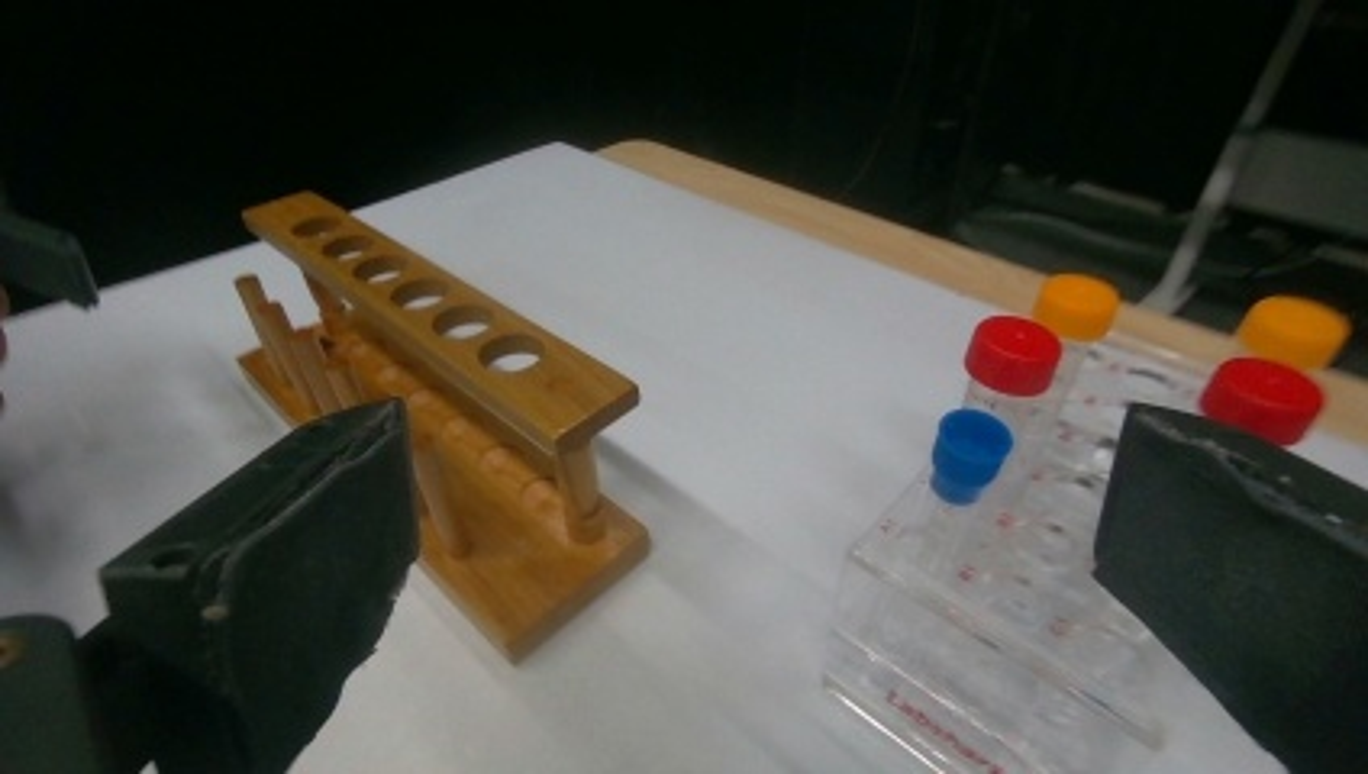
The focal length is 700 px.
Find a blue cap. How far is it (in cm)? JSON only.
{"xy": [972, 449], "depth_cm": 15.7}
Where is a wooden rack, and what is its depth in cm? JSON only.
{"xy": [514, 401], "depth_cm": 22.2}
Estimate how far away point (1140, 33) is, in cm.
173.9
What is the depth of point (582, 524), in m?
0.259
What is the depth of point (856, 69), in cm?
149.4
